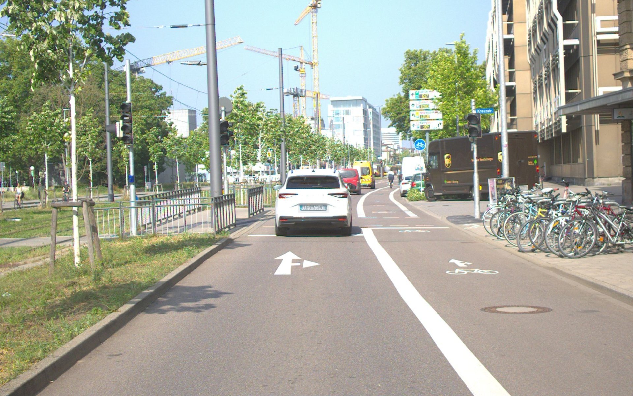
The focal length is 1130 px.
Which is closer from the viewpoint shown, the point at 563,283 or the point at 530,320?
the point at 530,320

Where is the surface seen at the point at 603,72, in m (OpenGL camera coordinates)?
(16.64, 6.93, -65.02)

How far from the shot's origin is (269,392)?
310 inches

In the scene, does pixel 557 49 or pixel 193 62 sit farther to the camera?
pixel 557 49

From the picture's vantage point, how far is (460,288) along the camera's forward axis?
48.5 ft

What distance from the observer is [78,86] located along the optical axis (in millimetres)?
17412

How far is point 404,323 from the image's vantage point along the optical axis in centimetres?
1150

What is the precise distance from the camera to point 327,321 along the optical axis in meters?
11.6

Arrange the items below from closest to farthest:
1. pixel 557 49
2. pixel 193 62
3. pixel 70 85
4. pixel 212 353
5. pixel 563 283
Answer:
pixel 212 353, pixel 563 283, pixel 70 85, pixel 193 62, pixel 557 49

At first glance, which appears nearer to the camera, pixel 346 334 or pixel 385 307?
pixel 346 334

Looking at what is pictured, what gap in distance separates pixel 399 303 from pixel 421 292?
1252 millimetres

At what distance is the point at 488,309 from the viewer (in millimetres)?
12669

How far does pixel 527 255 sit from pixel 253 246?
592 centimetres

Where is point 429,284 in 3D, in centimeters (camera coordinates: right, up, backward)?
(157, -122, -1538)

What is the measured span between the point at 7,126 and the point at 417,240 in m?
30.5

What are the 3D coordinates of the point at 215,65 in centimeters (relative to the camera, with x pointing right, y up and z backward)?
(-273, 351, -3118)

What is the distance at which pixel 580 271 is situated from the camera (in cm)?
1620

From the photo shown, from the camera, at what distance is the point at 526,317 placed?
11.8 meters

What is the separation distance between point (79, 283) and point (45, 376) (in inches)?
304

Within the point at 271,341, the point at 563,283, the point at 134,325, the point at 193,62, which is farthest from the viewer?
the point at 193,62

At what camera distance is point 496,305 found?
13.0m

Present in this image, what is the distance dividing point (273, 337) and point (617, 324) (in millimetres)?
3497

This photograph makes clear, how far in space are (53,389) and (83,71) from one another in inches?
403
